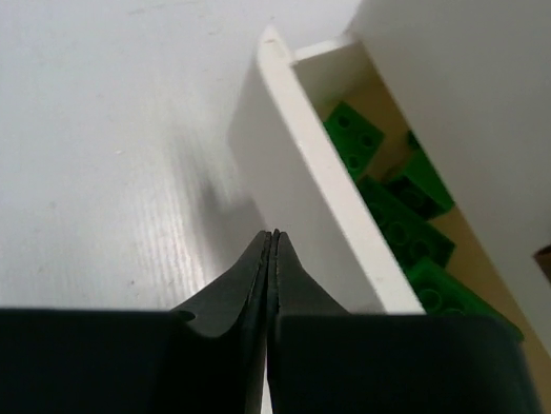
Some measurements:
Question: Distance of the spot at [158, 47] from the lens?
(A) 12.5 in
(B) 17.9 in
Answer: (A)

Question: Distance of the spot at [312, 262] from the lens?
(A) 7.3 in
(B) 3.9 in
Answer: (A)

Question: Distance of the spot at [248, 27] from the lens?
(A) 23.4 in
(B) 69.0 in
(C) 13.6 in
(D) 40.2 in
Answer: (C)

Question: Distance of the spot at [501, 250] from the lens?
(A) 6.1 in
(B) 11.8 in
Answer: (A)

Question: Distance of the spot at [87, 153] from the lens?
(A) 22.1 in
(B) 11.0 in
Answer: (B)

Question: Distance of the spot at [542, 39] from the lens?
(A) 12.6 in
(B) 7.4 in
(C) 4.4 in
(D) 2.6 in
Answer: (C)

